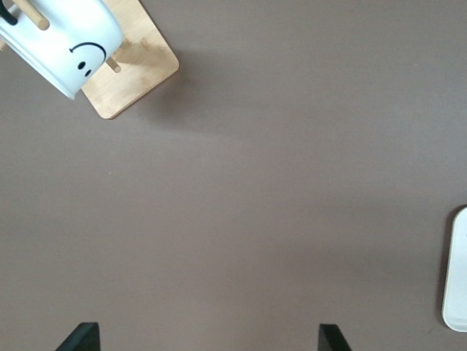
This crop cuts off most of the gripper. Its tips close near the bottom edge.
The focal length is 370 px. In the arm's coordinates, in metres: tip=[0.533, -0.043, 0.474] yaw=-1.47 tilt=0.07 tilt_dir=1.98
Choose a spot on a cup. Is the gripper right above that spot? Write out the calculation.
Cup: at (68, 37)
Spot straight below the gripper: (245, 208)
Offset right in the picture ≈ -0.149 m
Offset up in the picture ≈ 0.197 m
Picture right, in the arm's axes = (cos(yaw), sin(yaw)) = (cos(-1.47), sin(-1.47)) = (0.101, -0.995)
Picture up, in the arm's axes = (-sin(yaw), cos(yaw)) = (0.995, 0.101)
Move = offset right × picture right + offset up × picture up = -0.149 × (0.101, -0.995) + 0.197 × (0.995, 0.101) = (0.181, 0.168) m
Goal = tip + move = (0.533, -0.043) + (0.181, 0.168) = (0.714, 0.125) m
Distance to move = √(0.181² + 0.168²) = 0.247 m
Lined up (within 0.02 m)? 0.247 ≥ 0.02, so no
